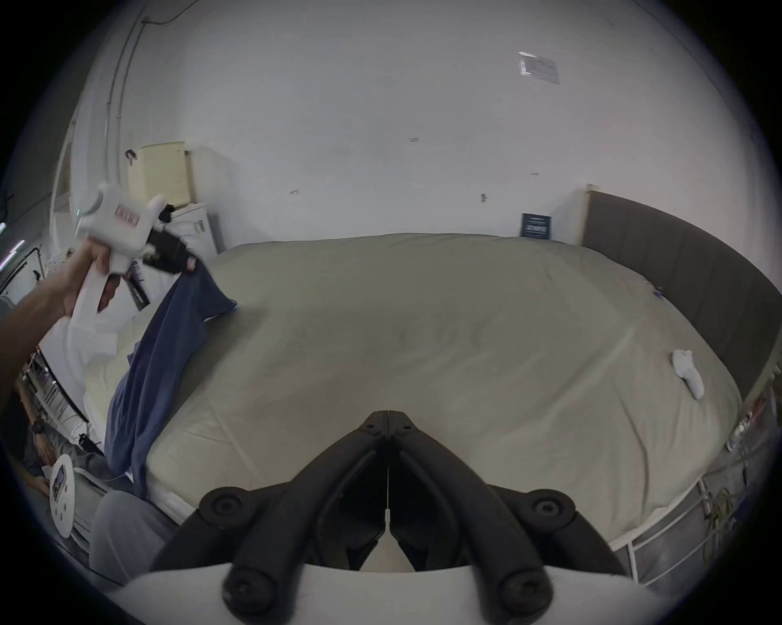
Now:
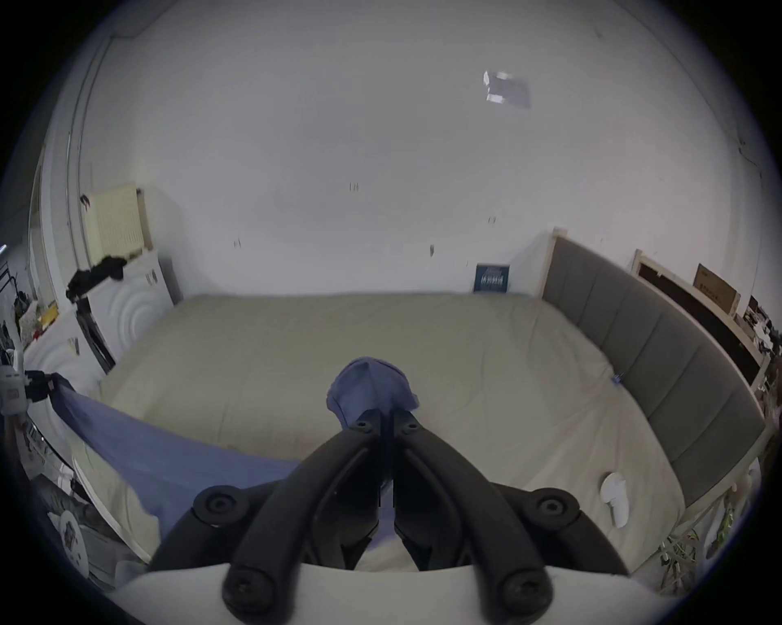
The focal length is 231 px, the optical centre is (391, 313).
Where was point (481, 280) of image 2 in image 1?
[527, 227]
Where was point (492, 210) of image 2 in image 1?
[533, 165]
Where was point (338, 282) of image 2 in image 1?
[394, 225]
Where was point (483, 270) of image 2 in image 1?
[528, 219]
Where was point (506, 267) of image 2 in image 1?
[548, 218]
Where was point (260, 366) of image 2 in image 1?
[333, 274]
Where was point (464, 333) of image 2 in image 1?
[522, 256]
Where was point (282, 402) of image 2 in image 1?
[364, 292]
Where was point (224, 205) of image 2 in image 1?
[281, 155]
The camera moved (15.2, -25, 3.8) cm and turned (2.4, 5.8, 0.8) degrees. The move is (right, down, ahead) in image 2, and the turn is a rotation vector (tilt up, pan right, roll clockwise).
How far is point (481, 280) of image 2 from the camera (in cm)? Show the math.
Match in image 1: (527, 227)
Lens distortion: too large to triangulate
Depth ≈ 107.9 cm
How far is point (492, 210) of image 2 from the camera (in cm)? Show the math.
Match in image 1: (533, 165)
Lens distortion: too large to triangulate
Depth ≈ 91.5 cm
